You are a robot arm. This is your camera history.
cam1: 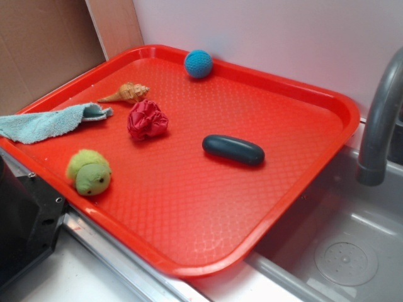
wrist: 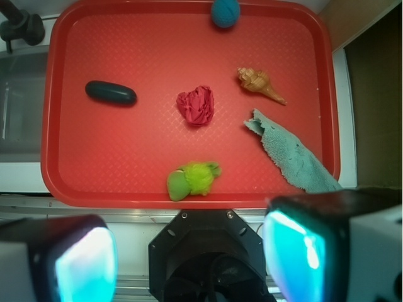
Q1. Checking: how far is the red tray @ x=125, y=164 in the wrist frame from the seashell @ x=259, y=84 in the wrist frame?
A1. 215 millimetres.

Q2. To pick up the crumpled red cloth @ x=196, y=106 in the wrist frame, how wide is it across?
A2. 48 millimetres.

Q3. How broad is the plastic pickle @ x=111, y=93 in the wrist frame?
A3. 27 millimetres.

